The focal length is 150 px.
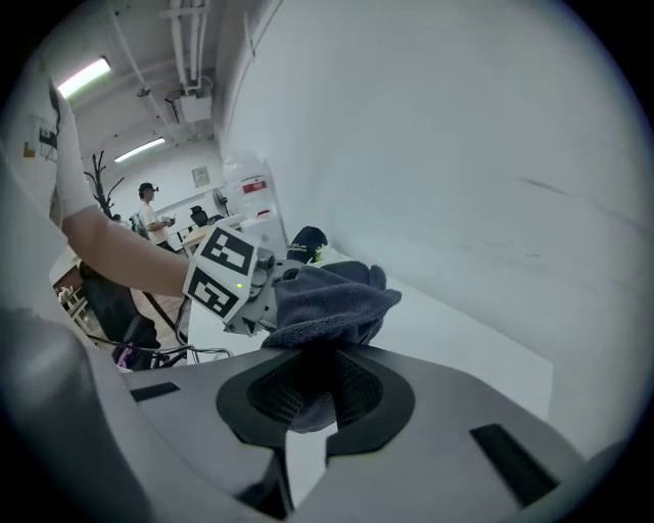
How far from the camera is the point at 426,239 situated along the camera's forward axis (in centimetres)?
35.1

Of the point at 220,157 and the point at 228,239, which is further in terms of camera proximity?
the point at 220,157

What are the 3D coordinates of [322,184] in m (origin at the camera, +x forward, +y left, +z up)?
(0.609, 0.015, 0.318)

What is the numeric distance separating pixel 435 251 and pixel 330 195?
43.6 cm

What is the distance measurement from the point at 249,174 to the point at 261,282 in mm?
1102

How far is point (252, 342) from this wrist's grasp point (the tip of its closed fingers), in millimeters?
290

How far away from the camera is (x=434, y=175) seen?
27.5 centimetres

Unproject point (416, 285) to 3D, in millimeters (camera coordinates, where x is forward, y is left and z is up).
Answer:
(420, -270, -76)

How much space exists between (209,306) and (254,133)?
57.02 inches

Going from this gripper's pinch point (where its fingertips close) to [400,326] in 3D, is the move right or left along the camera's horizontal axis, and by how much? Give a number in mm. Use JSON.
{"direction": "right", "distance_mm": 169}

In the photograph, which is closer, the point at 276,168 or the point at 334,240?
the point at 334,240

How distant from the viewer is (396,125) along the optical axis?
0.931 feet

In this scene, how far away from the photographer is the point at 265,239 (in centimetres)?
116.8

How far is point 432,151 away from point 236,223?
6.474ft

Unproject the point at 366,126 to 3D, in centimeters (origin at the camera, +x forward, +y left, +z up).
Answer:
(34.6, -11.3, 37.7)

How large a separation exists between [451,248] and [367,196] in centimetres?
28.3

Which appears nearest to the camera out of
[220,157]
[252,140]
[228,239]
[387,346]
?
[228,239]

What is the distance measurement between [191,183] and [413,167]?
5.236 meters

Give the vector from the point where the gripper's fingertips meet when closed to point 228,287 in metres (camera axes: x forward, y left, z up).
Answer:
(0.024, 0.085, 0.027)

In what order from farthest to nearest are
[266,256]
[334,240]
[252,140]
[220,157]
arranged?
[220,157]
[252,140]
[334,240]
[266,256]

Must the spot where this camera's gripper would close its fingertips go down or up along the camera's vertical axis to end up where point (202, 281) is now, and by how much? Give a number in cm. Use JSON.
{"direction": "up", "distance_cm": 3.2}

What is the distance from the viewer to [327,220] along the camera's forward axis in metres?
0.679

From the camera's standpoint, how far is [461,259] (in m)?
0.290

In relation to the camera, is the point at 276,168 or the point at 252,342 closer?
the point at 252,342

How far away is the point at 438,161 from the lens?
255mm

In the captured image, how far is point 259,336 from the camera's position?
1.051 feet

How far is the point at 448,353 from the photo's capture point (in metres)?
0.225
